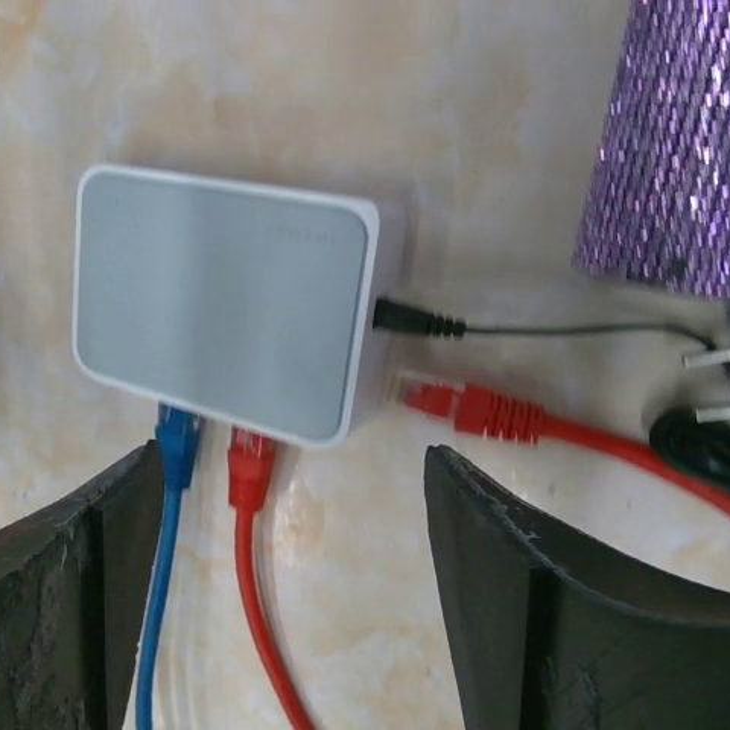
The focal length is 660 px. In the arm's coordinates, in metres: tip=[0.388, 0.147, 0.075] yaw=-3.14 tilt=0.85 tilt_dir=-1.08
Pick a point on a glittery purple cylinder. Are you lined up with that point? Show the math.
Glittery purple cylinder: pixel (729, 60)
Spot straight below the gripper: (363, 424)
Offset right in the picture ≈ 0.080 m
Offset up in the picture ≈ 0.080 m
Picture right, in the arm's axes = (cos(yaw), sin(yaw)) = (cos(-3.14), sin(-3.14)) = (-1.000, -0.002)
Picture up, in the arm's axes = (-sin(yaw), cos(yaw)) = (0.002, -1.000)
Move = offset right × picture right + offset up × picture up = 0.080 × (-1.000, -0.002) + 0.080 × (0.002, -1.000) = (-0.080, -0.080) m
Target = tip + move = (0.388, 0.147) + (-0.080, -0.080) = (0.308, 0.067) m
Distance to move = √((-0.080)² + (-0.080)²) = 0.113 m
Lined up (within 0.02 m)? 0.113 ≥ 0.02, so no
